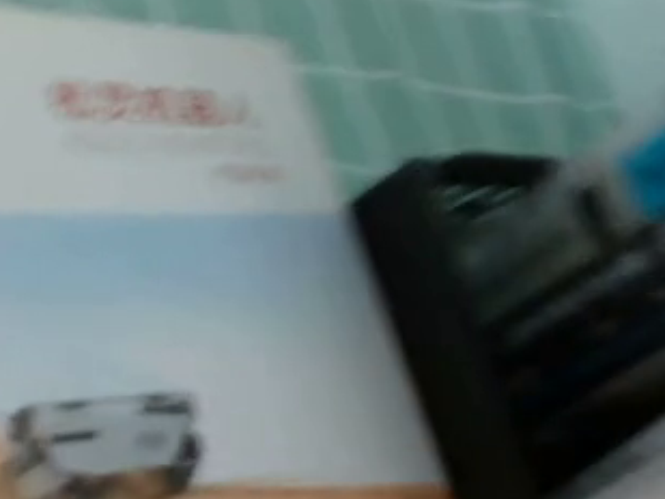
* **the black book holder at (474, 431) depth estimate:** 14 inches.
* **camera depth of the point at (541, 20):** 21 inches.
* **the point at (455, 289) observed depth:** 15 inches.
